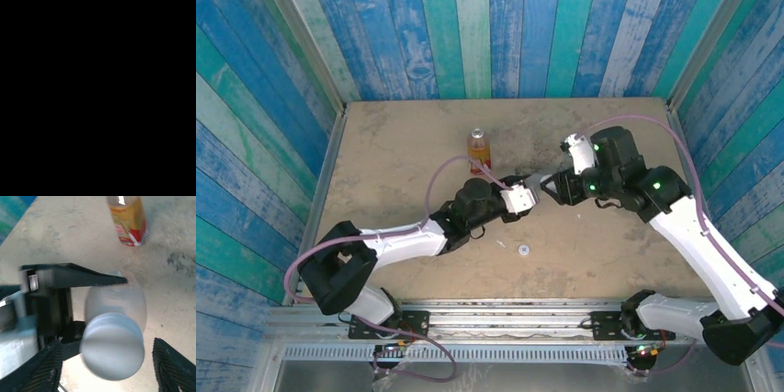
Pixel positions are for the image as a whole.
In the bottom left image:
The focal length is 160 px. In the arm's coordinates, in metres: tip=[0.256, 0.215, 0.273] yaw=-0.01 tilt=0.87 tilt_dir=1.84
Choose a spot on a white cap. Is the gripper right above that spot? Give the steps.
White cap: pixel (113, 350)
Where the gripper would land: (107, 347)
Offset right in the picture ≈ 0.004 m
Offset up in the picture ≈ -0.002 m
Picture right, in the arm's axes = (cos(yaw), sin(yaw)) = (cos(-0.01), sin(-0.01)) = (1.000, -0.010)
Picture up, in the arm's axes = (-sin(yaw), cos(yaw)) = (0.010, 1.000)
Move = offset right · picture right + offset up · picture up = 0.004 · (1.000, -0.010) + (-0.002) · (0.010, 1.000) = (0.004, -0.002) m
New position = tip + move = (0.256, 0.215) + (0.004, -0.002) = (0.260, 0.213) m
Length of the move = √(0.004² + (-0.002)²) = 0.004 m
Lined up (within 0.02 m)? 0.004 < 0.02, so yes
